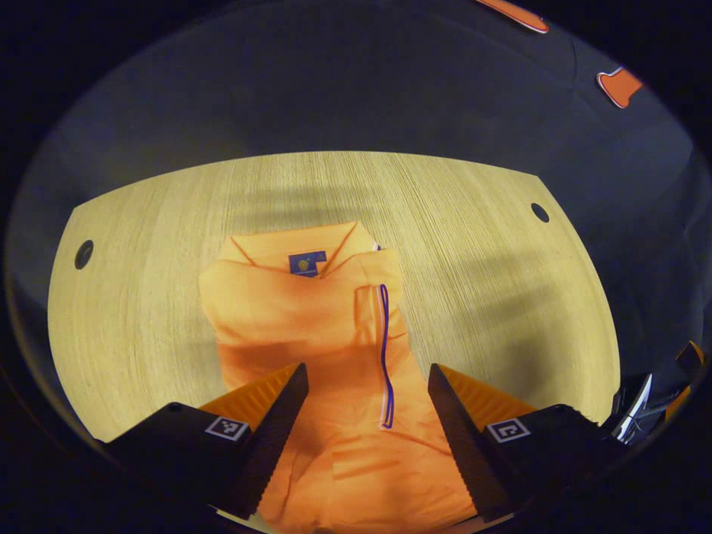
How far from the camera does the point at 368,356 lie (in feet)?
0.714

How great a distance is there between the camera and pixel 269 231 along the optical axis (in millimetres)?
290

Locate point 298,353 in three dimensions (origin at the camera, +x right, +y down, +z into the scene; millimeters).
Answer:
(-55, 93, 212)

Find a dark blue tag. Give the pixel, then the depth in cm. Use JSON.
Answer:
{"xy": [307, 262], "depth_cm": 26.3}

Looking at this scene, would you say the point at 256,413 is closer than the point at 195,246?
Yes

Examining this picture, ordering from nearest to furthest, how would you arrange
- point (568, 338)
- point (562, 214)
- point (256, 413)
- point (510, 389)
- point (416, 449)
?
point (256, 413) → point (416, 449) → point (510, 389) → point (568, 338) → point (562, 214)

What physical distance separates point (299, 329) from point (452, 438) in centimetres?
17.5

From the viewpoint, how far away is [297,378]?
13.8 centimetres

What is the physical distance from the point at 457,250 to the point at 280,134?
0.321m

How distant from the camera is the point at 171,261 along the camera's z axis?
24.9 cm

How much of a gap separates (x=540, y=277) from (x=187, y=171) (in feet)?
2.129

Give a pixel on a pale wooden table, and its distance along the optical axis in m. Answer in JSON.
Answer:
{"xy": [504, 296], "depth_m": 0.291}

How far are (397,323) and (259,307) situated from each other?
144mm

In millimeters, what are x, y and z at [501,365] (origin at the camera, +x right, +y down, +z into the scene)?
(183, 141, 242)

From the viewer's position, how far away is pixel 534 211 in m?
0.405

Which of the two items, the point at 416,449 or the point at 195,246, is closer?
the point at 416,449

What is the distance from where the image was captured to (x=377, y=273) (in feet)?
0.845

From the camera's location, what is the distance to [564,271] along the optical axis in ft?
1.112

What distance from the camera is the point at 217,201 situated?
0.991 feet
